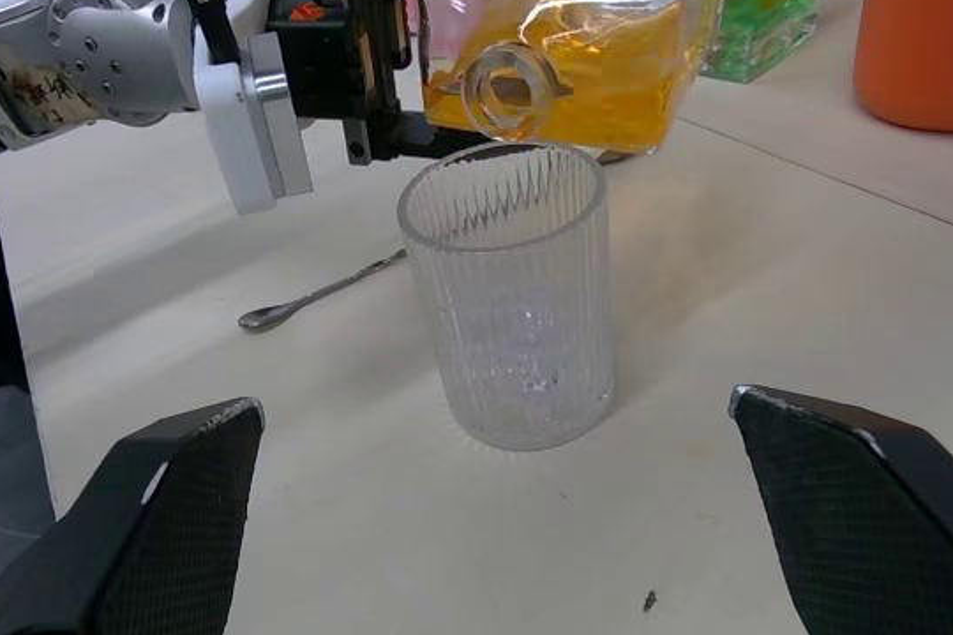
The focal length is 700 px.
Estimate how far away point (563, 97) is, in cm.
23.3
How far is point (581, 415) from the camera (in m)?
0.251
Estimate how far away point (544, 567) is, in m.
0.223
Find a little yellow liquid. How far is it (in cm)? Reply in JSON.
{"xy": [611, 41], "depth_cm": 22.0}
